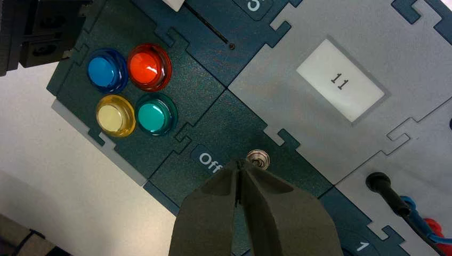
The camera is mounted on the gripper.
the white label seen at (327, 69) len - 4.7 centimetres
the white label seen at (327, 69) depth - 13.4 centimetres
